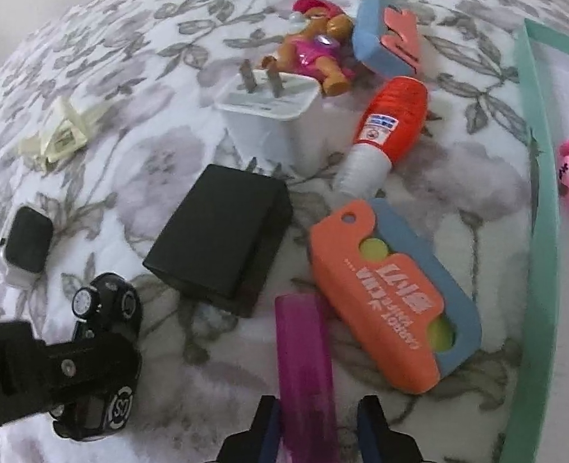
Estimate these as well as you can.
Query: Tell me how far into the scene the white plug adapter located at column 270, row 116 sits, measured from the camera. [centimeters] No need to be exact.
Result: 13 cm
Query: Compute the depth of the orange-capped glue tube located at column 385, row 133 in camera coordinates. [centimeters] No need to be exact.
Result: 14 cm
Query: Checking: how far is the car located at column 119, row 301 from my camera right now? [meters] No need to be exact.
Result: 0.13 m
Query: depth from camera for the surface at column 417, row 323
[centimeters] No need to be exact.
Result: 10 cm
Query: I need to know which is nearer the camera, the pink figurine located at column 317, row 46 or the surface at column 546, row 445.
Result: the surface at column 546, row 445
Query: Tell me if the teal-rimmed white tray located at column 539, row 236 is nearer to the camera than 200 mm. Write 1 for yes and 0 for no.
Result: 1
